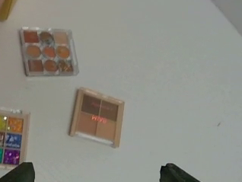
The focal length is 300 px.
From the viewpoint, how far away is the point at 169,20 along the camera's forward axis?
542 millimetres

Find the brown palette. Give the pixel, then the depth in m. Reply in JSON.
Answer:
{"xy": [49, 52], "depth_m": 0.401}

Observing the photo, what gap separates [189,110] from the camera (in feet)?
1.598

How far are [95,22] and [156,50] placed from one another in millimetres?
110

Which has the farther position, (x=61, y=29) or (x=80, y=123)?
(x=61, y=29)

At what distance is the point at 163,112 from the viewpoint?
0.460 meters

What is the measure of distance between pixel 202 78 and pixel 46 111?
28.8cm

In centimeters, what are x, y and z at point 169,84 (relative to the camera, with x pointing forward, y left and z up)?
(48.7, -7.6, 1.0)

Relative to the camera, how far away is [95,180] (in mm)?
366

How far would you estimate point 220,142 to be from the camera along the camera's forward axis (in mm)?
494

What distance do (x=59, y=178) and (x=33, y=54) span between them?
162 mm

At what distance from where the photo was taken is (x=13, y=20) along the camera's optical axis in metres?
0.398

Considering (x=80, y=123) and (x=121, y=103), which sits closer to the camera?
(x=80, y=123)

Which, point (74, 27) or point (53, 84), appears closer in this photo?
point (53, 84)

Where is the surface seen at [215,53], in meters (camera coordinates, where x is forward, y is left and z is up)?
(0.571, -0.173, 0.067)

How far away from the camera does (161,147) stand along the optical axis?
0.434 metres

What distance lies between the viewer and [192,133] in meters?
0.473

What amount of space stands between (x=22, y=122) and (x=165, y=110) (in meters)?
0.218

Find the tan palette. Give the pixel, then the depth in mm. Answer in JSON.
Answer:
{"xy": [96, 117], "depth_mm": 399}
